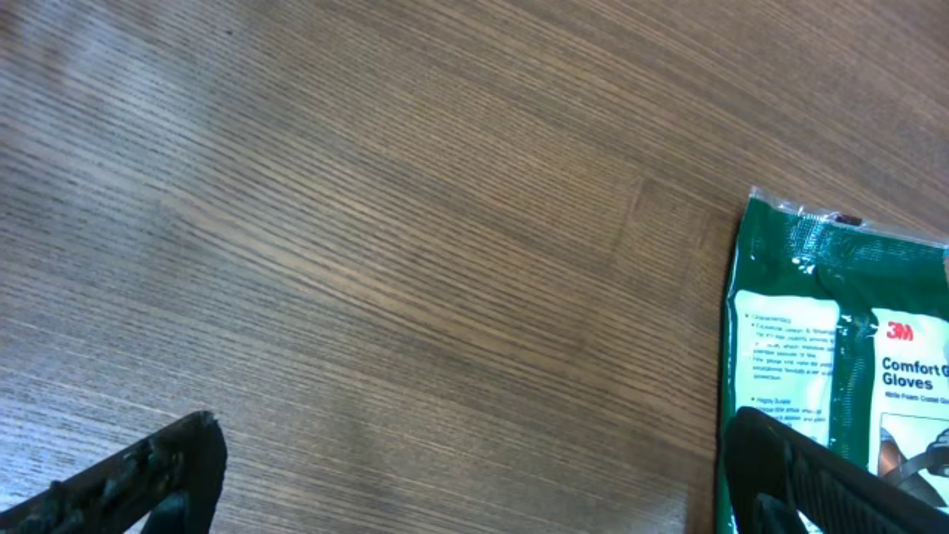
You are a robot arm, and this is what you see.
**Question:** With 18 cm more along my pointing direction, would I still be short of the package?
**Answer:** No.

**Question:** Is the tool tip left of the package?
**Answer:** Yes.

